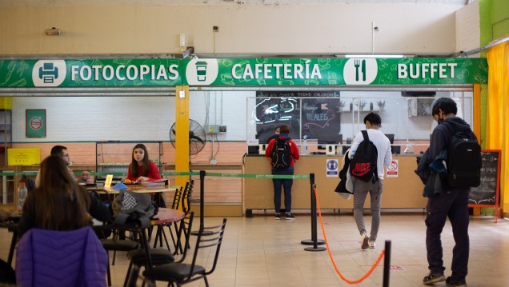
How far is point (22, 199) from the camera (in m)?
6.887
